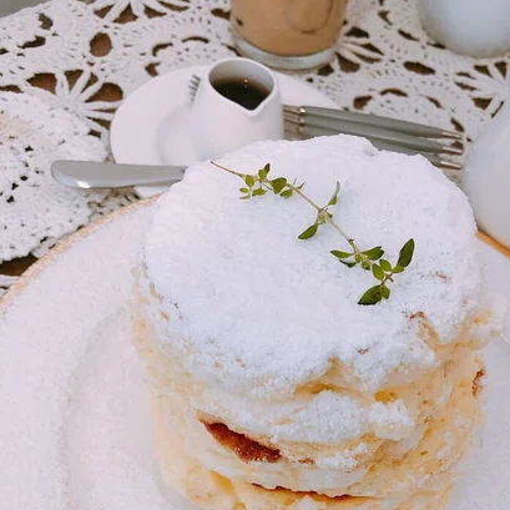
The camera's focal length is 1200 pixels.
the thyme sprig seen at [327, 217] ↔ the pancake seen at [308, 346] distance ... 5.2cm.
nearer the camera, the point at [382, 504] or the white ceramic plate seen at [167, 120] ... The point at [382, 504].
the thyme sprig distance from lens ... 42.2cm.
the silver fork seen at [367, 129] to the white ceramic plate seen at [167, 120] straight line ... 9.5cm.
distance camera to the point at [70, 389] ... 47.1cm.
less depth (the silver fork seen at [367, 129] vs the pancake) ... The pancake.
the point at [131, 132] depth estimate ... 56.1cm.
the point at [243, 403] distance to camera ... 41.2cm.
